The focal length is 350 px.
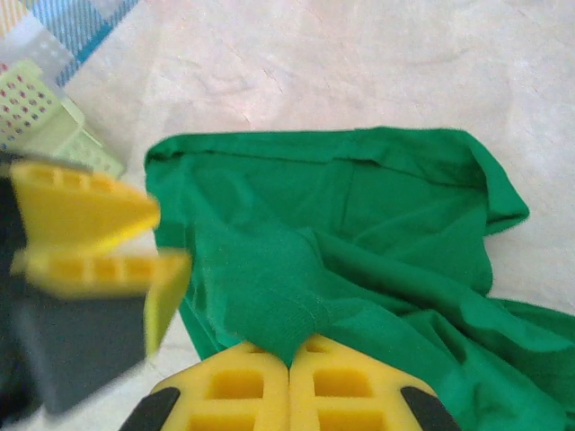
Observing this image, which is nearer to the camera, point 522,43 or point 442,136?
point 442,136

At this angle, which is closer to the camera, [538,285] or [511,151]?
[538,285]

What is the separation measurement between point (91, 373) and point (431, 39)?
432mm

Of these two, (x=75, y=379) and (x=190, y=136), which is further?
(x=190, y=136)

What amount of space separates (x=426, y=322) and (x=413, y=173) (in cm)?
16.3

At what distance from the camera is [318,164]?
359mm

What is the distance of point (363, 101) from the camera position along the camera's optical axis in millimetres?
378

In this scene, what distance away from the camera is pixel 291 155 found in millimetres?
372

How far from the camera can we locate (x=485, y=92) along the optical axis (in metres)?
0.341

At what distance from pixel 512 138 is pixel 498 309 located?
17.9 centimetres

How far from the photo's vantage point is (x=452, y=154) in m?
0.297

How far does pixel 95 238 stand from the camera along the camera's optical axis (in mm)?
167

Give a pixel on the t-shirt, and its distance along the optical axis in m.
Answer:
(358, 224), 0.312 m

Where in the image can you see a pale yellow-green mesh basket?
(35, 117)

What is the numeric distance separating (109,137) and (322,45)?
30.4cm

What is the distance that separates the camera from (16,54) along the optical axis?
1.773ft

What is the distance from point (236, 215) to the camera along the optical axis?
13.20 inches

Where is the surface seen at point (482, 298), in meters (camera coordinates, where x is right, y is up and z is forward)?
(0.123, -0.050, 0.216)

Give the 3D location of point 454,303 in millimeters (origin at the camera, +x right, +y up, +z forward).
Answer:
(105, -53, 216)
